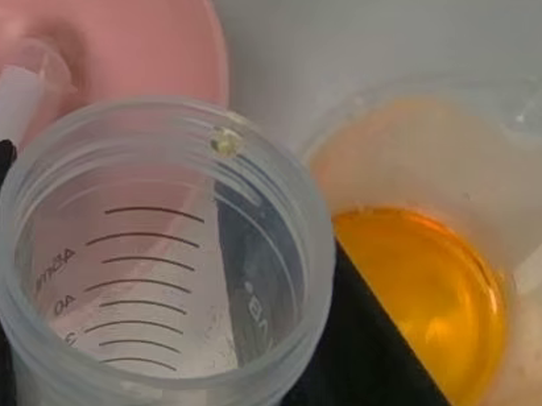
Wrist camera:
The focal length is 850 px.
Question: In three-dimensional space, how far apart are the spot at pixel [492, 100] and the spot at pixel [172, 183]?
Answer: 9.4 inches

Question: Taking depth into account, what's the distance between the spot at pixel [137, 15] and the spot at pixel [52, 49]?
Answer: 1.8 inches

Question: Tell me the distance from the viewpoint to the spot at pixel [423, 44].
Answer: 13.1 inches

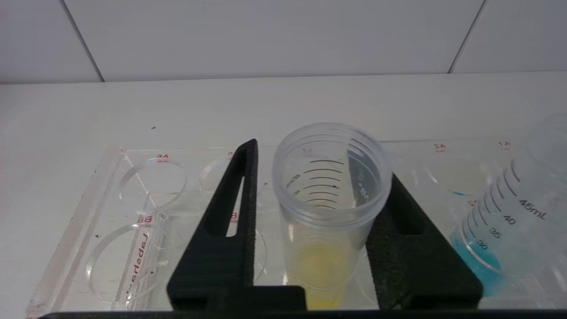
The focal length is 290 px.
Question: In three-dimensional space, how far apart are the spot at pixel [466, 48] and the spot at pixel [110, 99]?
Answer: 15.3 inches

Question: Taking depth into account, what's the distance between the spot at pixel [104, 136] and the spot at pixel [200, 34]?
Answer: 5.3 inches

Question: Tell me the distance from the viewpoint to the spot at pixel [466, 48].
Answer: 12.3 inches

